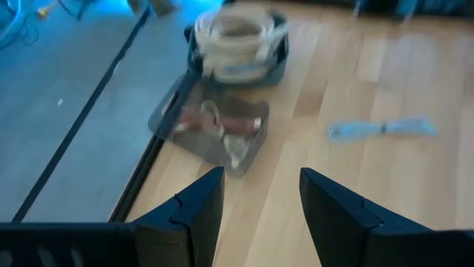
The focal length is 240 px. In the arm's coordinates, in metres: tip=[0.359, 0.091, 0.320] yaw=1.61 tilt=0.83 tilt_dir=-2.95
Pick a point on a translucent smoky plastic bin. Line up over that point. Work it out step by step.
Translucent smoky plastic bin: at (204, 119)
Spot straight below the gripper: (279, 234)
Gap right in the image ≈ -0.137 m
Gap up in the image ≈ 0.227 m
Image right, in the arm's axes = (cos(yaw), sin(yaw)) = (cos(1.61), sin(1.61)) = (-0.039, 0.999)
Image up, in the arm's axes = (-sin(yaw), cos(yaw)) = (-0.999, -0.039)
Move = gap right × image right + gap up × image up = -0.137 × (-0.039, 0.999) + 0.227 × (-0.999, -0.039) = (-0.221, -0.146) m
New position = tip + move = (0.359, 0.091) + (-0.221, -0.146) = (0.138, -0.055) m
Length of the move = √((-0.221)² + (-0.146)²) = 0.265 m
Lined up already (within 0.02 m)? 0.265 ≥ 0.02, so no
